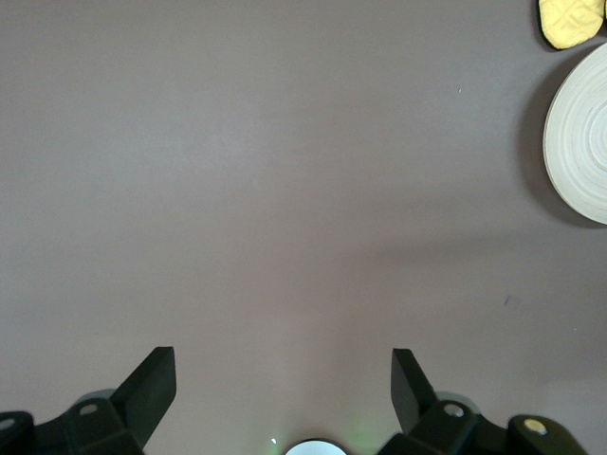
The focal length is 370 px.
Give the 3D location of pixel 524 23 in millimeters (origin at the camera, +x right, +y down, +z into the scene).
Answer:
(347, -331, 579)

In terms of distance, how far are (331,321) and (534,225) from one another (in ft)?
1.30

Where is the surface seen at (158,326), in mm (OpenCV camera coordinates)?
(-276, 178, 685)

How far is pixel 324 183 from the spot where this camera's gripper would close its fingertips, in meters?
0.49

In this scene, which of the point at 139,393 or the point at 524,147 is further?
the point at 524,147

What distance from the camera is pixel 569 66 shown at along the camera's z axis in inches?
23.19

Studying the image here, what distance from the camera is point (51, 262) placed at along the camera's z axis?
667mm

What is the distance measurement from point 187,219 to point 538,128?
2.021 feet

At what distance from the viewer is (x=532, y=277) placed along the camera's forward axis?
0.65 metres

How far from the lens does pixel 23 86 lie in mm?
614

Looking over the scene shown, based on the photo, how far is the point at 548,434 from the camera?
0.09m

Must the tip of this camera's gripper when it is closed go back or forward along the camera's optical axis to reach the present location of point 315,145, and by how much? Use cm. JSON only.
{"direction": "forward", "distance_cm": 45.3}

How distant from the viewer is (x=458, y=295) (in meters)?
0.66

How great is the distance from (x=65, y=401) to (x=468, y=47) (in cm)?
97.6

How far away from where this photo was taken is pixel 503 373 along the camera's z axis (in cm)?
68.5

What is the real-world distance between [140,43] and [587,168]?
2.500 feet

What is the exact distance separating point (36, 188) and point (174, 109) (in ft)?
0.94

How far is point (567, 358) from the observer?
0.68 m

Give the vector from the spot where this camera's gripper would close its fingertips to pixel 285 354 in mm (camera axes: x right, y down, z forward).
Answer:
(-30, 169, 524)

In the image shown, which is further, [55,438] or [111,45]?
[111,45]

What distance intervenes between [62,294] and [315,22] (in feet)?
2.16

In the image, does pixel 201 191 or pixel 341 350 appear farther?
pixel 341 350

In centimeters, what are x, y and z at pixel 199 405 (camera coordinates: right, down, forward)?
(-20.8, 33.8, 71.2)

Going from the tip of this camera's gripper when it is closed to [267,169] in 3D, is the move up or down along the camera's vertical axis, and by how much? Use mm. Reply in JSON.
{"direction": "up", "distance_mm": 169}

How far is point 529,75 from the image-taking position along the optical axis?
59.2cm
